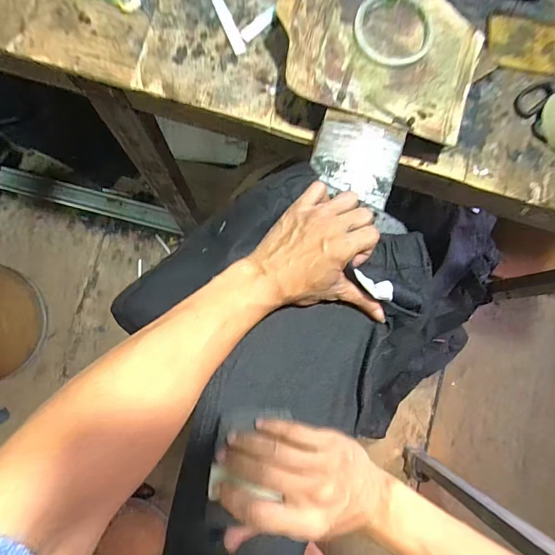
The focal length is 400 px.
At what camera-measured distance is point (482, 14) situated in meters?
0.549

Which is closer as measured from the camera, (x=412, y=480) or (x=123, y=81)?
(x=123, y=81)

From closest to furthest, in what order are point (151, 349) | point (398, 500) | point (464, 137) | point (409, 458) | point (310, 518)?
point (151, 349), point (310, 518), point (398, 500), point (464, 137), point (409, 458)

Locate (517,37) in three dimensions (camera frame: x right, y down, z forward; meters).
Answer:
(0.339, -0.337, 0.556)

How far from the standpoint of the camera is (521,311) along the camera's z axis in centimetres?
143.2

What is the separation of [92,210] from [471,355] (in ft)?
4.767

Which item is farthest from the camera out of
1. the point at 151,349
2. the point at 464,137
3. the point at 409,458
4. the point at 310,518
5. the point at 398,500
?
the point at 409,458

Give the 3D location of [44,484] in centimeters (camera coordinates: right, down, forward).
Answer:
(-11.3, 10.1, 19.4)

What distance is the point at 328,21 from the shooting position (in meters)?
0.472

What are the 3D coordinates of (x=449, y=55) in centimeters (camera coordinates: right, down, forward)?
(20.7, -26.7, 47.8)

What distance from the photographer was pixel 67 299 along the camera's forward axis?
133.8 cm

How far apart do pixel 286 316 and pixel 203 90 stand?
0.316 metres

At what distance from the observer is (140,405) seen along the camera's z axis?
245 millimetres

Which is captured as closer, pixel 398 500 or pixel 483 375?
pixel 398 500

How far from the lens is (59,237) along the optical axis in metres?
1.368

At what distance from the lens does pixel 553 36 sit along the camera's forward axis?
55.8cm

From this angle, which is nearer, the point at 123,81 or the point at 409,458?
the point at 123,81

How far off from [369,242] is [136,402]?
0.843ft

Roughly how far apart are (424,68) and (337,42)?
108 millimetres

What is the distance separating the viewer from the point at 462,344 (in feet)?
4.641

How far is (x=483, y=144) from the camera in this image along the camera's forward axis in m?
0.529

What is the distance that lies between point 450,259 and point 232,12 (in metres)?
0.674

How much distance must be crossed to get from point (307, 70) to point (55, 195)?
124.6 cm
